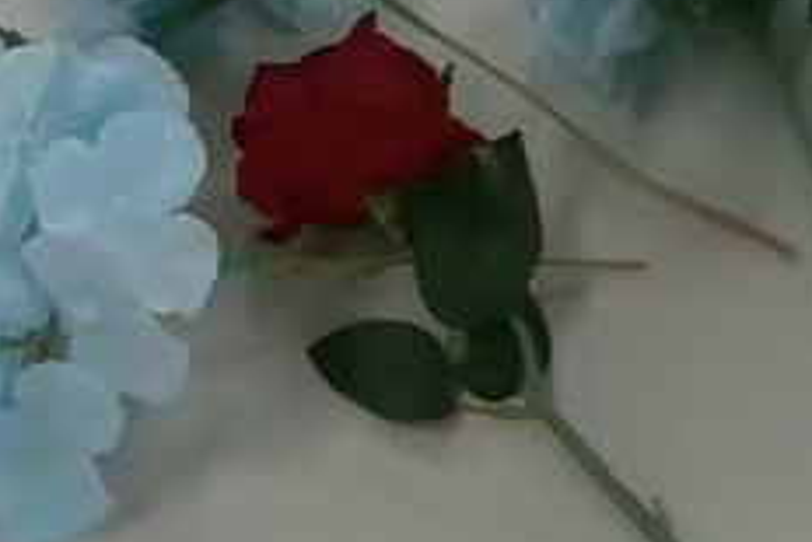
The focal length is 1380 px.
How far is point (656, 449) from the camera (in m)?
0.464
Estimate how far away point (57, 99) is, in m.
0.401
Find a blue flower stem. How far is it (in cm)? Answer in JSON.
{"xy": [729, 222], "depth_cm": 52.1}
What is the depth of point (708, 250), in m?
0.514
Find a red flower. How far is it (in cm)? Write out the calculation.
Pixel: (323, 138)
Edge pixels: (240, 180), (441, 74)
Apparent size = √((441 - 240)² + (180 - 74)²) = 227 px
Real size ≈ 8.0 cm
Depth = focal length · real size / apparent size = 1380 · 8.0 / 227 = 48.6 cm
